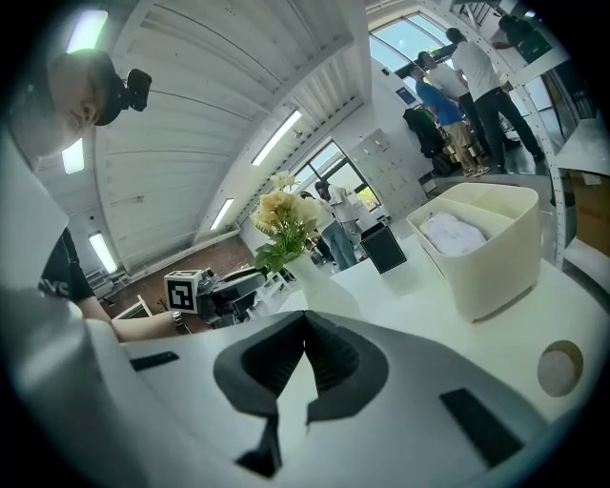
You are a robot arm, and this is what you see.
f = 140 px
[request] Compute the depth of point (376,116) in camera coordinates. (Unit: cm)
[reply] approximately 238 centimetres
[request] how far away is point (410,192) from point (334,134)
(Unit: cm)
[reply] approximately 216 centimetres
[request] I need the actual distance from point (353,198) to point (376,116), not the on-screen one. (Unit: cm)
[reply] approximately 198 centimetres
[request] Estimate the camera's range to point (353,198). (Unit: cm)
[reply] approximately 302 centimetres
